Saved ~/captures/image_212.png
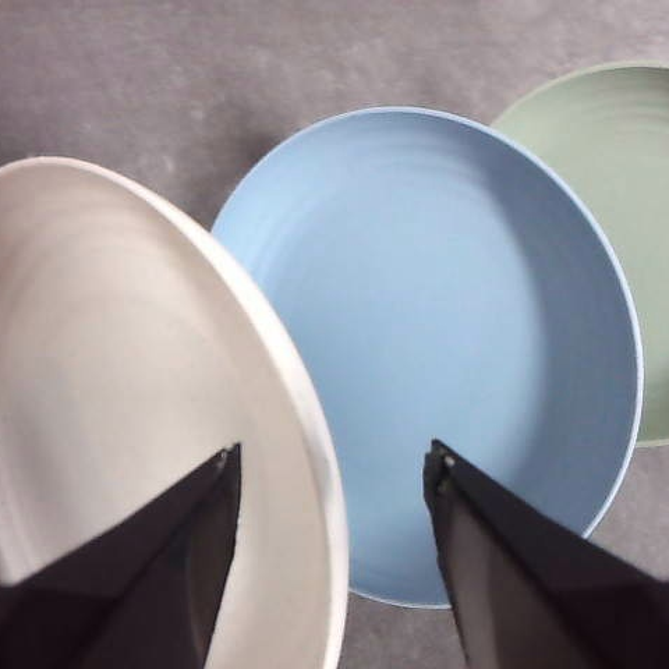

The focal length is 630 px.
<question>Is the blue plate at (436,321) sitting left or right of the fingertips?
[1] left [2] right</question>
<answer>[2] right</answer>
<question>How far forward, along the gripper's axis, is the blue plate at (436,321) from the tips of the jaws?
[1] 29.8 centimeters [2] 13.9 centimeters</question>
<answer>[2] 13.9 centimeters</answer>
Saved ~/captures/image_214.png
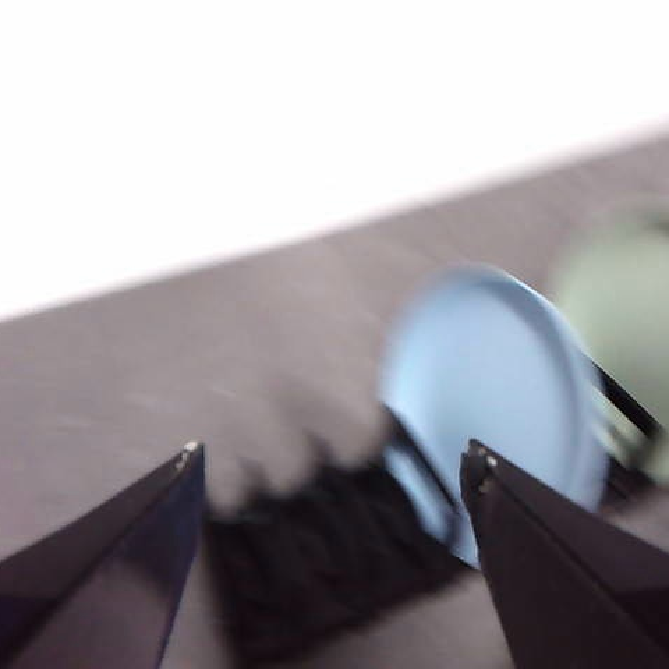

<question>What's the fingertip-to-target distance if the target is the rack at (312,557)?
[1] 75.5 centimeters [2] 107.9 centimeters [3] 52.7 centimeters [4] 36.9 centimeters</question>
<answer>[4] 36.9 centimeters</answer>
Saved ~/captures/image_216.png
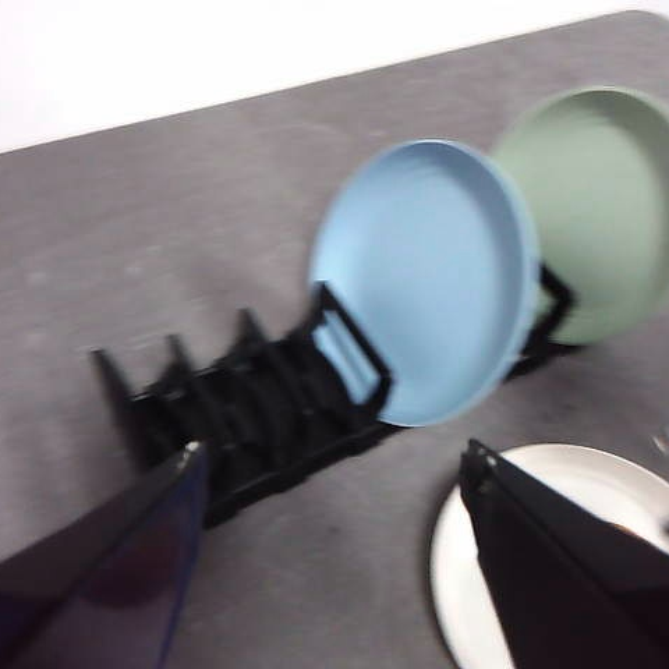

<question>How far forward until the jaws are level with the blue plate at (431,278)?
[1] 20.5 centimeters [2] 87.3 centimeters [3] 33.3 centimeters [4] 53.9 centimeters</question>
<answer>[3] 33.3 centimeters</answer>
